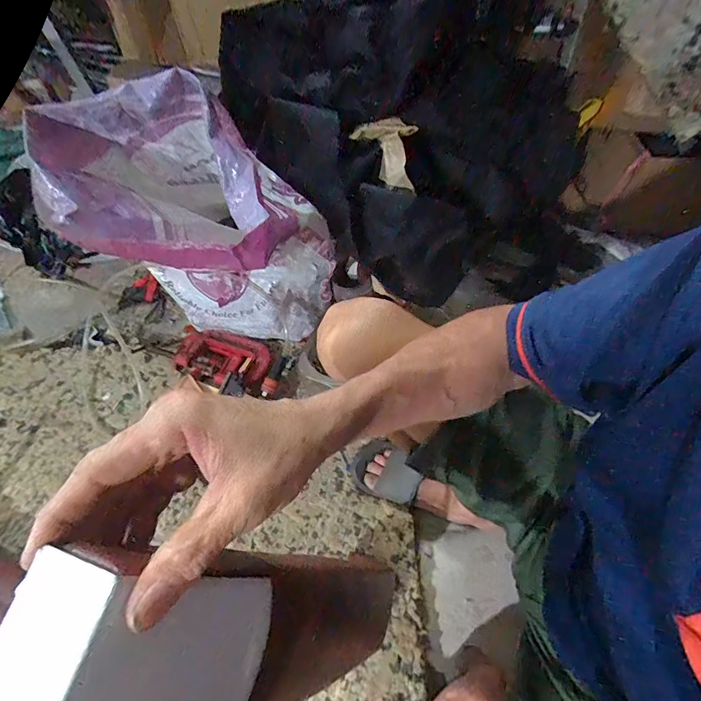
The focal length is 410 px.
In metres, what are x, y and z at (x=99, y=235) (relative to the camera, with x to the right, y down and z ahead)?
(-0.314, -0.144, 0.509)

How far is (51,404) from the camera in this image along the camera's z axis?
0.847 meters

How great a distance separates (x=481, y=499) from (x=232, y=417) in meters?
0.375

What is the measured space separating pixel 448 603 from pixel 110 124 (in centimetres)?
88.0

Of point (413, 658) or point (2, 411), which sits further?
point (2, 411)

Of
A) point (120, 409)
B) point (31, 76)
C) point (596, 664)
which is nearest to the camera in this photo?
point (596, 664)

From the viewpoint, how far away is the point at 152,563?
0.550 ft

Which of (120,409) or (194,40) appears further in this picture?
(194,40)

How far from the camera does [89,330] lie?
92.8 centimetres

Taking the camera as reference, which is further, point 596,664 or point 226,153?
point 226,153

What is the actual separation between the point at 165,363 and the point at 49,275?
471mm

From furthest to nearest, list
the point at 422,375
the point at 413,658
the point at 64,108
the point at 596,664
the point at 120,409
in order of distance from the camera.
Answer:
the point at 120,409 → the point at 413,658 → the point at 64,108 → the point at 596,664 → the point at 422,375

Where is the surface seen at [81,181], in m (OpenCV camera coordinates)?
(-0.358, -0.224, 0.541)

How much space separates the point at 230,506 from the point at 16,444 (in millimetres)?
882

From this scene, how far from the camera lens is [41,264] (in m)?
1.039

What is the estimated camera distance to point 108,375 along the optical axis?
0.868 m

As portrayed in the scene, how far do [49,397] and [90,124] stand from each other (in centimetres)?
59.1

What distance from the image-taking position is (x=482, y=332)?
351 millimetres

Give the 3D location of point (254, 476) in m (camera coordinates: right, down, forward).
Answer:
(-0.047, 0.062, 0.201)

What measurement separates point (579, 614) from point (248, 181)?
63.9cm

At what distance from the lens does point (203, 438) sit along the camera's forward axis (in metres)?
0.200

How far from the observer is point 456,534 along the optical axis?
0.727m

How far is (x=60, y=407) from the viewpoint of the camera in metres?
0.842
